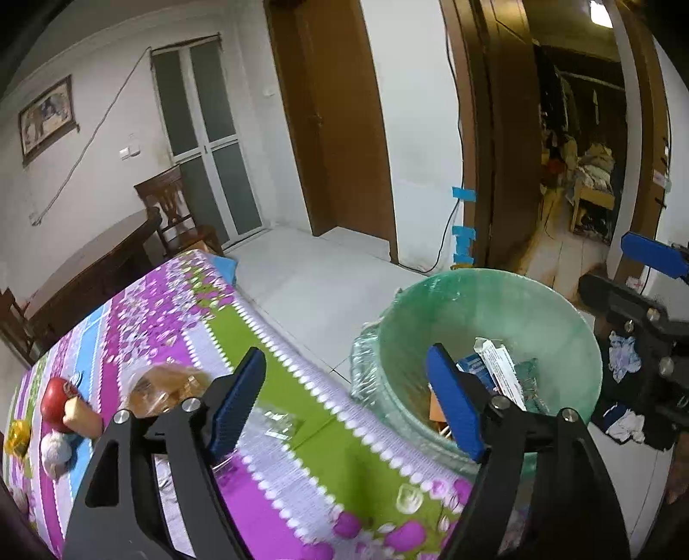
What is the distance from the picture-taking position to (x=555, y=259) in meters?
1.408

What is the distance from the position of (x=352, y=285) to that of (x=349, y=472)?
4.720ft

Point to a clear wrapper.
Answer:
[280, 424]

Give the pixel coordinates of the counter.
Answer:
(336, 430)

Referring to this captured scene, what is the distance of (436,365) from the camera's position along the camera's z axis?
10.6 cm

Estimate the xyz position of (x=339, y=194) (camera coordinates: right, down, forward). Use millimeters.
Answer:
(-66, -735, 2075)

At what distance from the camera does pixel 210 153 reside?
6.325 ft

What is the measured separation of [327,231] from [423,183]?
3.959 ft

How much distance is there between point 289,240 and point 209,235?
745 mm

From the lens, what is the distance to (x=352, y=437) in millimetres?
165

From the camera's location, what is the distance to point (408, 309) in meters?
0.299

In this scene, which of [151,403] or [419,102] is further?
[419,102]

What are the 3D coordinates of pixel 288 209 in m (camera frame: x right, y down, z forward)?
(-0.549, -0.701, 2.351)

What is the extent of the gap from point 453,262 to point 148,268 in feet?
7.183

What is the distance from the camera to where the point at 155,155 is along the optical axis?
154.3 cm

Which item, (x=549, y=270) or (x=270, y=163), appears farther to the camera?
(x=270, y=163)

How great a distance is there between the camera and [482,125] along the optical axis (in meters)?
0.894

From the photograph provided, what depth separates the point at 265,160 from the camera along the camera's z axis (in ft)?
7.300

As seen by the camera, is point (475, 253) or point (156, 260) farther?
point (156, 260)
